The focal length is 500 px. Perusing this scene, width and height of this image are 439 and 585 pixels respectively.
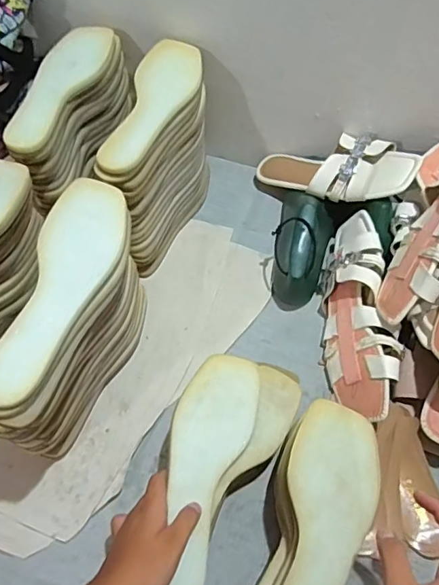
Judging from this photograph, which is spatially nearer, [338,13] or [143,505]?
[143,505]

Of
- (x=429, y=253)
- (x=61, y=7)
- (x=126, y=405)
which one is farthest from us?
(x=61, y=7)

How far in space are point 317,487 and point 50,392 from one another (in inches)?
10.28

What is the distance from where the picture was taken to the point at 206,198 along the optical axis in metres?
0.784

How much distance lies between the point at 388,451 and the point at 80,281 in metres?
0.397

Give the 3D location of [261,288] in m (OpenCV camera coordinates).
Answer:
(0.059, -0.006, 0.701)

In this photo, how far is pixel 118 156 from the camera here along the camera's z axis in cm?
56.7

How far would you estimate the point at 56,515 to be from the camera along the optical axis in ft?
1.792

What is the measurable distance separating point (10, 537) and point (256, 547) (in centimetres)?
26.6

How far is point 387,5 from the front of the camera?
1.813 feet

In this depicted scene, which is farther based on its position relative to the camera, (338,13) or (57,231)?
(338,13)

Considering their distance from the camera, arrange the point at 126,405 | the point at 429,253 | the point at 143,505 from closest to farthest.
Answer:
the point at 143,505 → the point at 429,253 → the point at 126,405

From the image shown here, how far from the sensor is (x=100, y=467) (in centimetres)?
57.1

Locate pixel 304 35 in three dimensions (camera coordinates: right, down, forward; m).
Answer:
(0.104, -0.315, 0.615)

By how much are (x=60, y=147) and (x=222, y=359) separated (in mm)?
337

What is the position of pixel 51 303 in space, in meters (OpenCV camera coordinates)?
(-0.152, 0.010, 0.448)

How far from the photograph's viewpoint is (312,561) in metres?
0.439

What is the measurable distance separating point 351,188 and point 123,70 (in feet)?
1.192

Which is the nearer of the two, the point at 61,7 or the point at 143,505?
the point at 143,505

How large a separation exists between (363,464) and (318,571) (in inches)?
3.98

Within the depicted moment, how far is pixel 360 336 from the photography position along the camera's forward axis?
1.996 feet

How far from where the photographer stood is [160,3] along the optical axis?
0.629 metres

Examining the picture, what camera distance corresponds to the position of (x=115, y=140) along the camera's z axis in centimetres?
58.1
